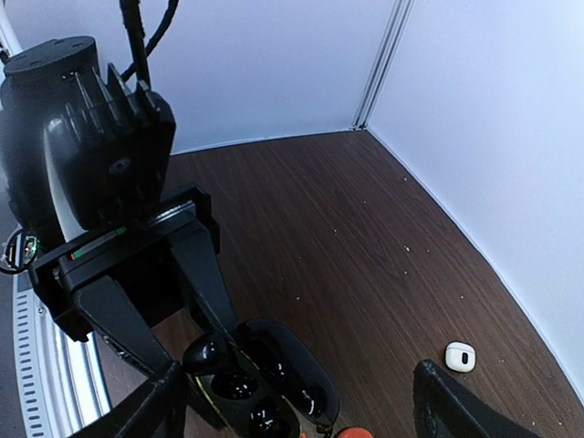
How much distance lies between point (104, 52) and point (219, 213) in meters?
0.360

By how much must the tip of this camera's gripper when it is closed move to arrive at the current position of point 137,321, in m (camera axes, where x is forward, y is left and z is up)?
(0.012, 0.063, 0.014)

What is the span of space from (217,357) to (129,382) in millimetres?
302

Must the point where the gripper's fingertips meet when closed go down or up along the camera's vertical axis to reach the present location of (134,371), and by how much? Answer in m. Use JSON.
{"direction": "down", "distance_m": 0.134}

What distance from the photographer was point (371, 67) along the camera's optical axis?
735 mm

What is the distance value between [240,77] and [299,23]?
17.1cm

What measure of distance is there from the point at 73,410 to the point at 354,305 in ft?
1.362

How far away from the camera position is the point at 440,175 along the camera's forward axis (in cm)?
67.2

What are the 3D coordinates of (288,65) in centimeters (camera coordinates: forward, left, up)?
(62.8, 1.7, 33.5)

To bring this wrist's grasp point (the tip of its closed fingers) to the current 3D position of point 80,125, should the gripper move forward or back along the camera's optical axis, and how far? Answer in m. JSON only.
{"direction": "back", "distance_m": 0.033}

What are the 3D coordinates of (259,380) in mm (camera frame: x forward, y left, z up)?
(103, 14, -60)

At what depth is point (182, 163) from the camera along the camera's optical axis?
22.41 inches

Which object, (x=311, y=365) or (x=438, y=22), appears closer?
(x=311, y=365)

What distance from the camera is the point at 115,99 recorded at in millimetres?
65

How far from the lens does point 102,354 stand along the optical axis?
1.021 ft

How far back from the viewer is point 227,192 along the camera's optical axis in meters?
0.545

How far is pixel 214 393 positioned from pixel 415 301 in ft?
1.455

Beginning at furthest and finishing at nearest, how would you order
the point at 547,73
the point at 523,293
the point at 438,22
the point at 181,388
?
the point at 438,22
the point at 523,293
the point at 547,73
the point at 181,388

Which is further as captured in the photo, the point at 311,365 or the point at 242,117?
the point at 242,117

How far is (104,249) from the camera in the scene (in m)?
0.115

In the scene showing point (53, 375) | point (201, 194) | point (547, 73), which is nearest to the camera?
point (201, 194)

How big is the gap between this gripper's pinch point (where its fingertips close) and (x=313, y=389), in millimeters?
9

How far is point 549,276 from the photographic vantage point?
18.21 inches

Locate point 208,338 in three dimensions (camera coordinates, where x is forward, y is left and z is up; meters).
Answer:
(0.107, 0.033, -0.046)

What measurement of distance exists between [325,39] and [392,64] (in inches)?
8.23

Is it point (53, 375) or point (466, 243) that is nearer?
point (53, 375)

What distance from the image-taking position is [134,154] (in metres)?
0.076
